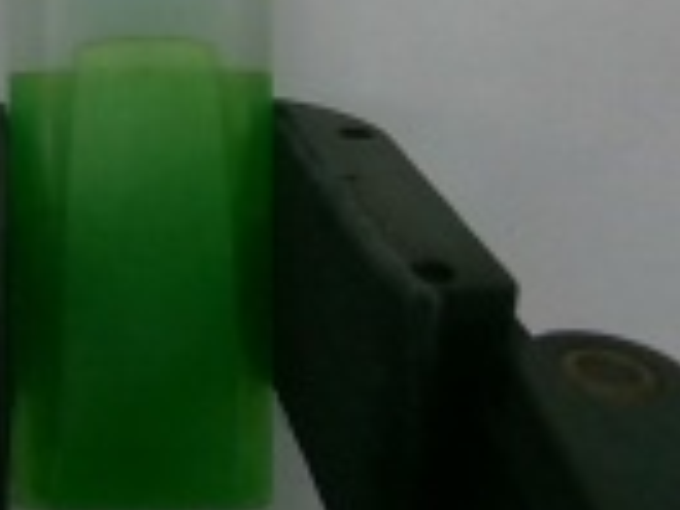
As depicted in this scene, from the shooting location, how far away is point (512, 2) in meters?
0.121

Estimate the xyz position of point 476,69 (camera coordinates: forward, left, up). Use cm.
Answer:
(12.1, -1.3, 1.9)

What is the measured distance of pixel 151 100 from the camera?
0.275ft

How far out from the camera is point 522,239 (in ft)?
0.407

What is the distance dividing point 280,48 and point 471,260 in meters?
0.045

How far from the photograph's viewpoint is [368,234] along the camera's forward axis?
7.9 centimetres

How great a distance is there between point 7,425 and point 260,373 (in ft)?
0.077

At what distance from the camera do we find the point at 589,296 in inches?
4.99

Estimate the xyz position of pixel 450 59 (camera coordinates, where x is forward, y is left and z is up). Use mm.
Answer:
(120, -11, 20)

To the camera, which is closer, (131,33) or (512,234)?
(131,33)

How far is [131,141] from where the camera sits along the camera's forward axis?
84mm

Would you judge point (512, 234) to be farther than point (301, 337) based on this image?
Yes

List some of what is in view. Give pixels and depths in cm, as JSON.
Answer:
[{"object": "green highlighter", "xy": [146, 54], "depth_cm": 8.3}]

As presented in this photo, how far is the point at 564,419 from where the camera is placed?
6.9 centimetres

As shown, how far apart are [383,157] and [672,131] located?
1.94 inches

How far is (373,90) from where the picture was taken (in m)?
0.118
